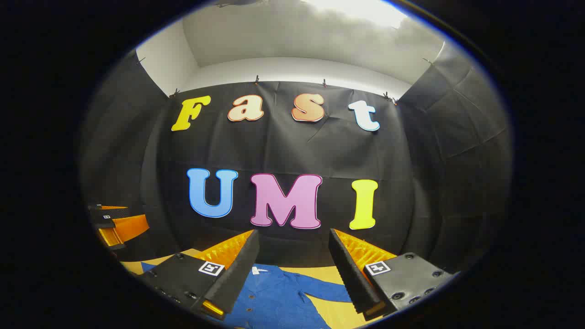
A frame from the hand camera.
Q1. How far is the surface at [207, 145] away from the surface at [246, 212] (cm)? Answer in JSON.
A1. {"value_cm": 48.6}

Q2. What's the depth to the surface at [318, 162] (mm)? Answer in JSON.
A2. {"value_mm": 745}

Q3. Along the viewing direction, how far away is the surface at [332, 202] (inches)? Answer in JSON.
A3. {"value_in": 27.0}

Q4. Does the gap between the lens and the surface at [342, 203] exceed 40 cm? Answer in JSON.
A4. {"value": true}

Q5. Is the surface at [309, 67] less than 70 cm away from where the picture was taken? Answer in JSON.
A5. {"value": false}

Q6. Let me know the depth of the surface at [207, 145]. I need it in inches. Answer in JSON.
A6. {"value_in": 28.8}

